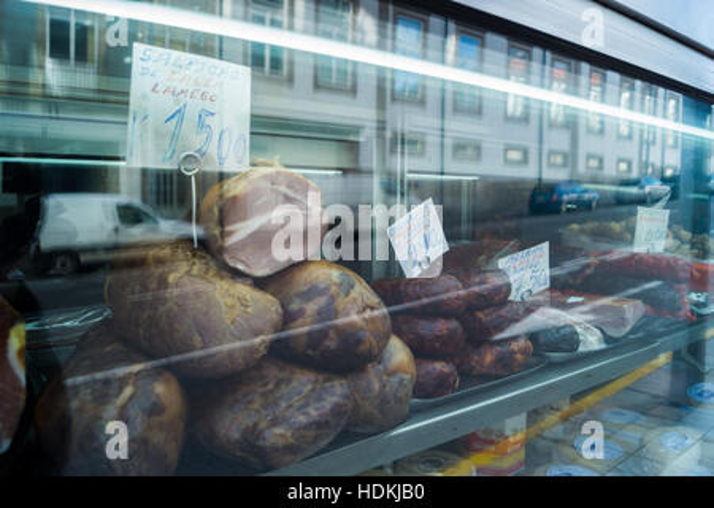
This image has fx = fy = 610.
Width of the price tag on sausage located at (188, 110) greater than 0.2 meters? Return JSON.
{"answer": false}
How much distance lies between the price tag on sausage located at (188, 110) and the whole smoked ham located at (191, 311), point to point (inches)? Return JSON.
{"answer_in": 10.3}
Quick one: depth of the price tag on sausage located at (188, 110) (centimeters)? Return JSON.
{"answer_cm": 77.6}
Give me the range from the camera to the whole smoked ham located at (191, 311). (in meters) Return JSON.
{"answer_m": 0.702}
